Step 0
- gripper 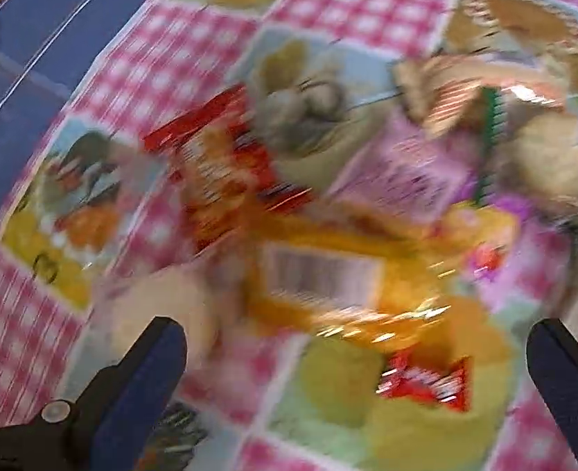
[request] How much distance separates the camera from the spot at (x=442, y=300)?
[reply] Close to 17.6 cm.
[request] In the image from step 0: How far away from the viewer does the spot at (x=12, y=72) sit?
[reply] Looks like 35.2 cm.
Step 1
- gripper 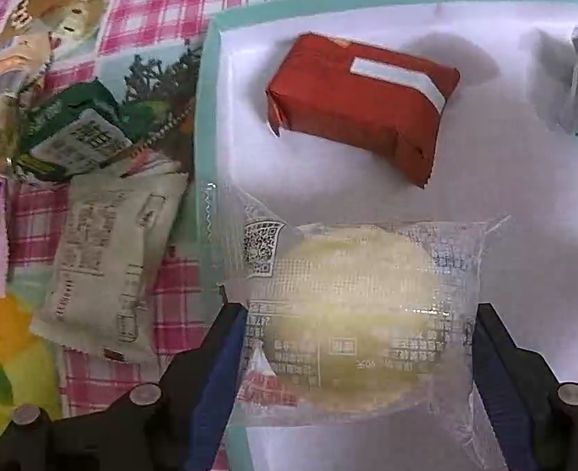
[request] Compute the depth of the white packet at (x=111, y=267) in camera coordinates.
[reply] Its depth is about 16.7 cm.
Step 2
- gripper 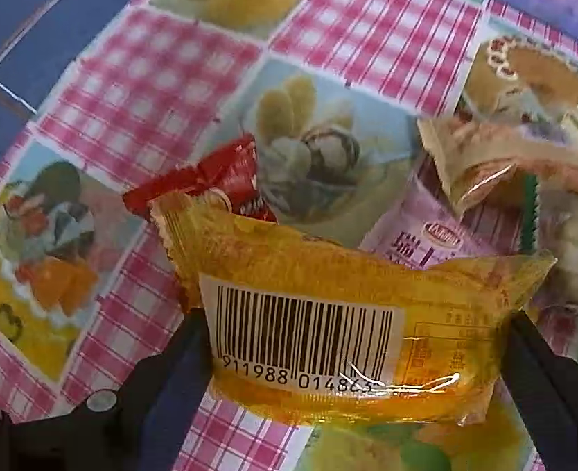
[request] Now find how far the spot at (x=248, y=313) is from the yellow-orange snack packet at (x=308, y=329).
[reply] Looks like 1.5 cm.
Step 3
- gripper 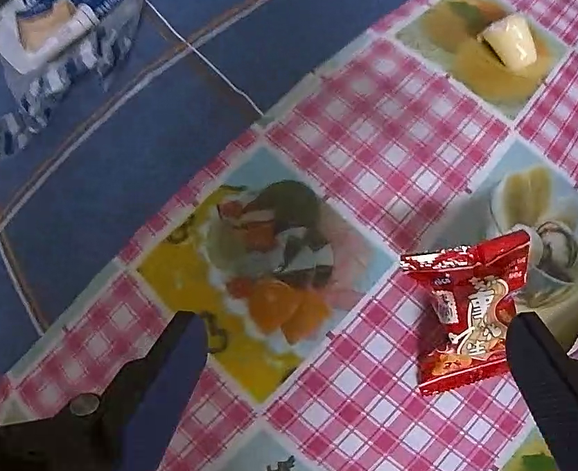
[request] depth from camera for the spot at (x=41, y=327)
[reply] Roughly 25.4 cm.
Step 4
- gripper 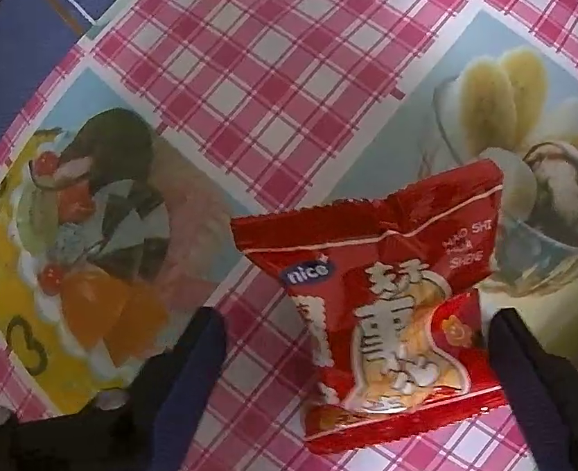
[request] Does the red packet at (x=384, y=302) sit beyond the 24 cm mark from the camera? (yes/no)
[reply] no
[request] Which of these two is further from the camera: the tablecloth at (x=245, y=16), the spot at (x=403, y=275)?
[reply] Farther: the tablecloth at (x=245, y=16)
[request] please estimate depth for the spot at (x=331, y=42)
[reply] About 15.2 cm.
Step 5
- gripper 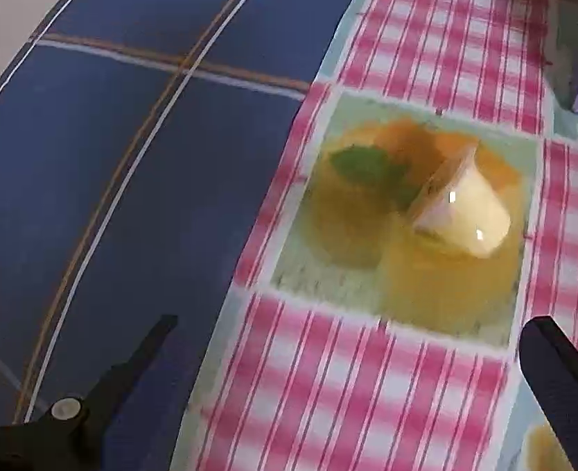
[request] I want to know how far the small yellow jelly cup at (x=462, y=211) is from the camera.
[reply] It's 16.1 cm away.
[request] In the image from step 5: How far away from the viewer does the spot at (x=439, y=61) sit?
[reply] Approximately 22.6 cm.
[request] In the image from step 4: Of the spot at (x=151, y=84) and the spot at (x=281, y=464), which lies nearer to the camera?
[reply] The spot at (x=281, y=464) is nearer.
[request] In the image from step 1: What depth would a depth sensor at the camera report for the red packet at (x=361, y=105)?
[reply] About 16.2 cm from the camera.
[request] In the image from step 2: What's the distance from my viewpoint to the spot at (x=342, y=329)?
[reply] That's 9.9 cm.
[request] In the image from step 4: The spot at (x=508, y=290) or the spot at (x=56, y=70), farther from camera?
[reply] The spot at (x=56, y=70) is deeper.
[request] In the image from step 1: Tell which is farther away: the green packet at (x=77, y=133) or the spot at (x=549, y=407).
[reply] I think the green packet at (x=77, y=133).
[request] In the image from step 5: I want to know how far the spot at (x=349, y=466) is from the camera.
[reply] About 16.5 cm.
